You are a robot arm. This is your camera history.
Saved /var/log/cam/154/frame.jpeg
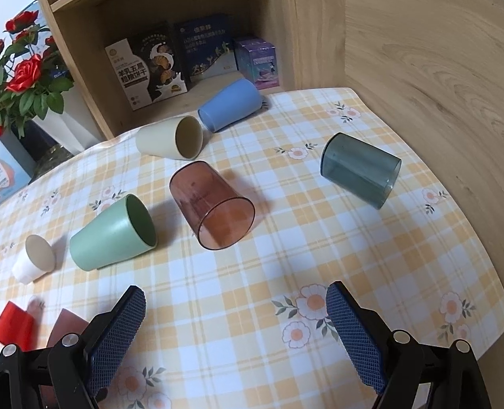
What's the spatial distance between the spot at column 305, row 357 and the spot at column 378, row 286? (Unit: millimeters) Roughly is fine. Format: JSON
{"estimate_mm": 107}

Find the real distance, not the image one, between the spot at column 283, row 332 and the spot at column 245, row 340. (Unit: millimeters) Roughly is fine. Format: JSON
{"estimate_mm": 37}

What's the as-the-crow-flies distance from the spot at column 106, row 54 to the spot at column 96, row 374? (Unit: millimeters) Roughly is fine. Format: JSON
{"estimate_mm": 690}

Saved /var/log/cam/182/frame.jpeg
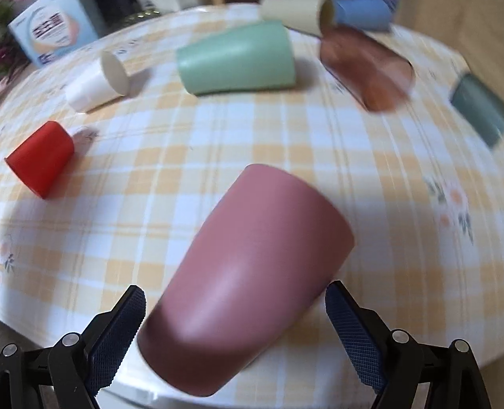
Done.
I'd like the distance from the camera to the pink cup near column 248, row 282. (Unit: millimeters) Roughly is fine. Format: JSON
{"estimate_mm": 87}

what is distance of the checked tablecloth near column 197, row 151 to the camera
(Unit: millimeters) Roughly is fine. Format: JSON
{"estimate_mm": 201}

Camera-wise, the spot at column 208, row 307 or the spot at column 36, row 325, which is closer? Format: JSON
{"estimate": "spot at column 208, row 307"}

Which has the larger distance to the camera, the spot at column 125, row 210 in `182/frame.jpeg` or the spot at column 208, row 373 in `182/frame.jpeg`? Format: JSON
{"estimate": "spot at column 125, row 210 in `182/frame.jpeg`"}

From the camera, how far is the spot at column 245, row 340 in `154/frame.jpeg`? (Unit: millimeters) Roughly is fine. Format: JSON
{"estimate_mm": 208}

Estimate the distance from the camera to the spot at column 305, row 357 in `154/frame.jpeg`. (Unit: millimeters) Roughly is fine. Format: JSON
{"estimate_mm": 191}

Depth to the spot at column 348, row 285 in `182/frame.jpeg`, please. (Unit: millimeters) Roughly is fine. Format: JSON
{"estimate_mm": 146}

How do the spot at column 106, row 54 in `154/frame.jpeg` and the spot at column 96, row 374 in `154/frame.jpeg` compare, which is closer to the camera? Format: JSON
{"estimate": "spot at column 96, row 374 in `154/frame.jpeg`"}

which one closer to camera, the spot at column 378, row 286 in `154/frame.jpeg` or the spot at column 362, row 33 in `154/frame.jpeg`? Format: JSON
{"estimate": "spot at column 378, row 286 in `154/frame.jpeg`"}

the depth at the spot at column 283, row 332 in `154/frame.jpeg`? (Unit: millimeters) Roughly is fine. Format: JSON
{"estimate_mm": 210}

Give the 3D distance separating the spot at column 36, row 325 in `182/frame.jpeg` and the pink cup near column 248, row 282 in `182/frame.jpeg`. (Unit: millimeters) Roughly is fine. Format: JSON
{"estimate_mm": 209}

